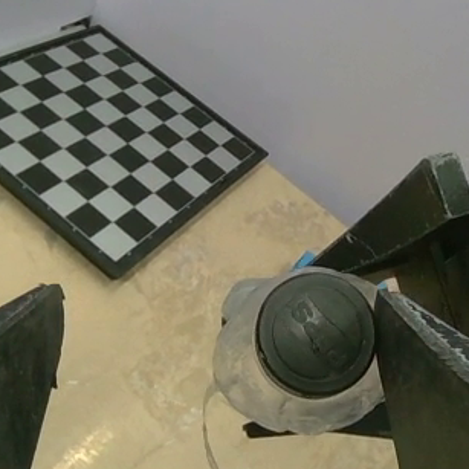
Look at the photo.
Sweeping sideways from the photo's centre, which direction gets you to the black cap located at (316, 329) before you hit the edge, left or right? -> right
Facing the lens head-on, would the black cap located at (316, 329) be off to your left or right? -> left
